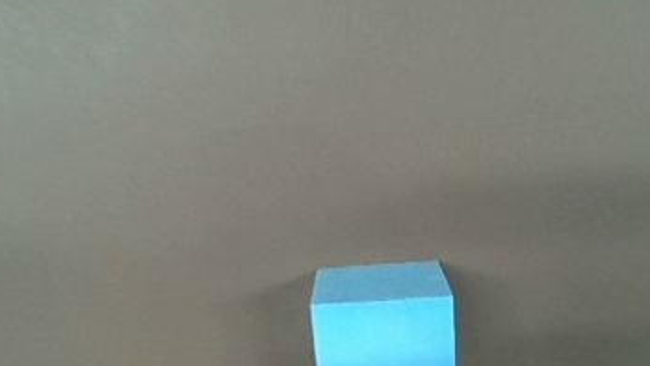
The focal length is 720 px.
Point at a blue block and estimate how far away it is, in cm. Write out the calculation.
Pixel: (381, 316)
Opposite edges: (316, 351), (453, 344)
Span in the image = √((453 − 316)² + (351 − 344)²) = 137 px
Real span ≈ 5.7 cm
Distance = focal length × real span ÷ span in the image = 720 × 5.7 ÷ 137 = 30.0 cm
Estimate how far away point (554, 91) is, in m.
0.33
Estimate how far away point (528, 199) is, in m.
0.34
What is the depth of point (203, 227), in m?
0.36
